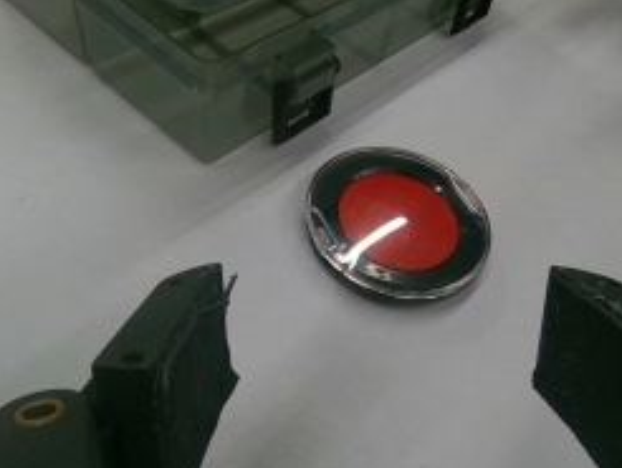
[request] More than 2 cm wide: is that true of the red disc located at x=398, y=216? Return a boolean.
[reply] true
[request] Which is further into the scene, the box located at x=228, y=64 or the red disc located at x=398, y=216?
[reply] As for the box located at x=228, y=64 and the red disc located at x=398, y=216, the farther away is the red disc.
